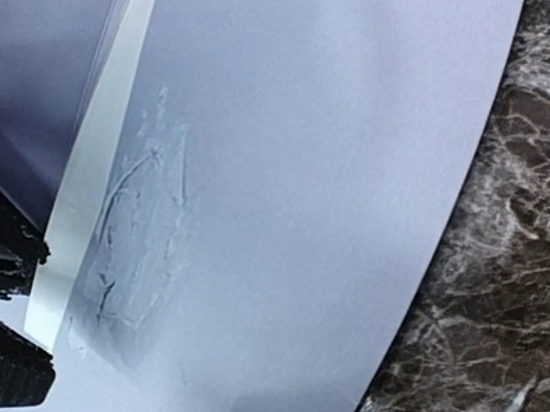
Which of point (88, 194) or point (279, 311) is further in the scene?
point (88, 194)

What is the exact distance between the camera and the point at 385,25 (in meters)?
0.092

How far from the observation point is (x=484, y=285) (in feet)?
0.269

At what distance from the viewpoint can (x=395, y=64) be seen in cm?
9.1

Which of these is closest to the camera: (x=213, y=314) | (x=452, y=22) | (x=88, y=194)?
(x=452, y=22)

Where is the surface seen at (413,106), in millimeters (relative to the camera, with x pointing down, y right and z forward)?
(-19, 27, 89)

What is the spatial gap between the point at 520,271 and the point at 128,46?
11.3 cm

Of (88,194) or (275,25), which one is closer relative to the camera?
(275,25)

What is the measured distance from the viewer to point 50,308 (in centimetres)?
13.5

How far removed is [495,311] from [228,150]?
6.6 centimetres

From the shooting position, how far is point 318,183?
0.318 feet

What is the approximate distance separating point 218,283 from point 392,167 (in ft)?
0.153

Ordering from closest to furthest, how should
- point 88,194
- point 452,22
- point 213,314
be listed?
point 452,22, point 213,314, point 88,194

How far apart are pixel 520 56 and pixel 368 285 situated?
0.176 ft

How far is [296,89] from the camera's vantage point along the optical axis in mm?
100

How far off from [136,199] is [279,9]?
0.060 m

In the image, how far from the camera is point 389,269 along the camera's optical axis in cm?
9.0

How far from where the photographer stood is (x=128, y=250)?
0.394 ft

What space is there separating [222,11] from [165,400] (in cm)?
9.9

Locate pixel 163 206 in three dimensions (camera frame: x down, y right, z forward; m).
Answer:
(0.000, -0.028, 0.115)

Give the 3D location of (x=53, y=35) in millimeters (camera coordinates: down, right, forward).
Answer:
(-60, -75, 145)

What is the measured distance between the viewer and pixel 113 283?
122mm

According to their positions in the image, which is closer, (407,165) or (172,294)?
(407,165)
